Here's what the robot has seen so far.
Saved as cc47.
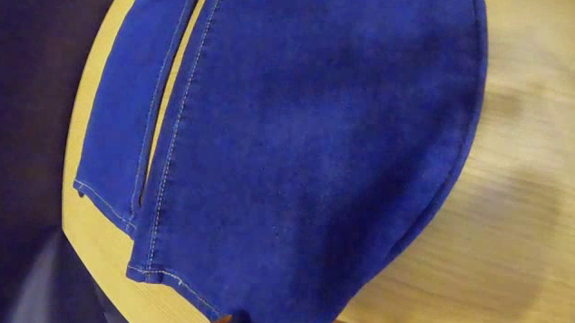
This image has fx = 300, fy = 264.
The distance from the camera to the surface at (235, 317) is 12.6 cm.
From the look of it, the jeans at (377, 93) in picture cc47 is 11.5 cm from the camera.
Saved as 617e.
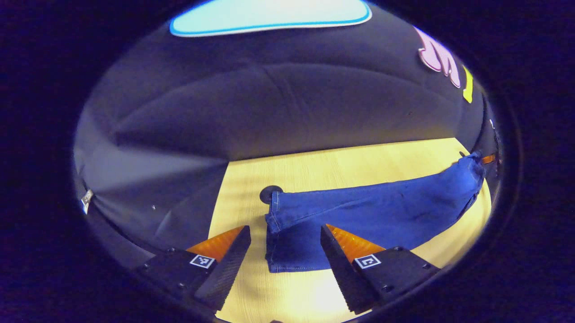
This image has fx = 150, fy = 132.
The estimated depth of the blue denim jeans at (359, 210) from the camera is 25.3 cm.
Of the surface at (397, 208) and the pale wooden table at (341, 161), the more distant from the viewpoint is the pale wooden table at (341, 161).
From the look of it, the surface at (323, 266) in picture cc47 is 11.9 cm from the camera.
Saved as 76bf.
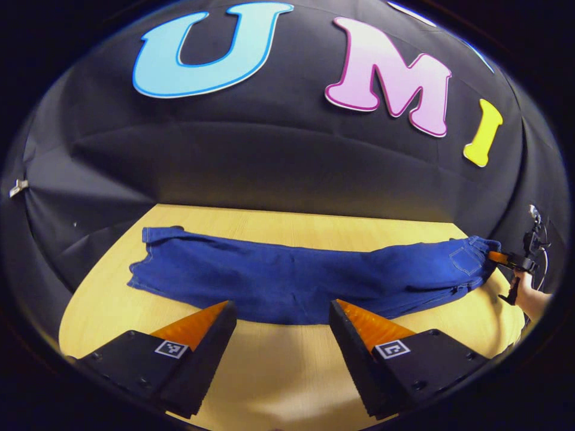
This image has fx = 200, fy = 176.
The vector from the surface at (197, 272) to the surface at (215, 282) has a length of 4.1 cm.
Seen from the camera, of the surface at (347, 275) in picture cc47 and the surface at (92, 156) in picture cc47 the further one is the surface at (92, 156) in picture cc47.
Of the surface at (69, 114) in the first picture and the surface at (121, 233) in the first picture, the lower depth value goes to the surface at (121, 233) in the first picture.
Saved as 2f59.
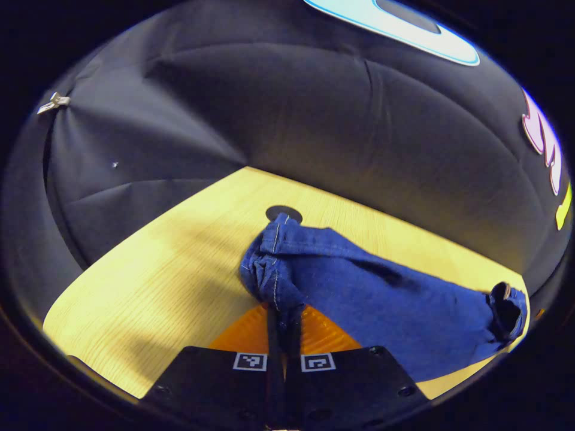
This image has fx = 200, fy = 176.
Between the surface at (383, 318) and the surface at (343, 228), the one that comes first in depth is the surface at (383, 318).
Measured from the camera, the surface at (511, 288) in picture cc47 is 8.0 cm away.
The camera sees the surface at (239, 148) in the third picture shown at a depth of 36.9 cm.
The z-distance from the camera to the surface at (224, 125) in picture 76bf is 32.1 cm.
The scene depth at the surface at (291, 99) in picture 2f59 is 23.2 cm.
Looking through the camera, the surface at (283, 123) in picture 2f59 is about 27.3 cm away.
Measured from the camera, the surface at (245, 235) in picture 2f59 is 24.1 cm away.
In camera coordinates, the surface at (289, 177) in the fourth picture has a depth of 38.3 cm.
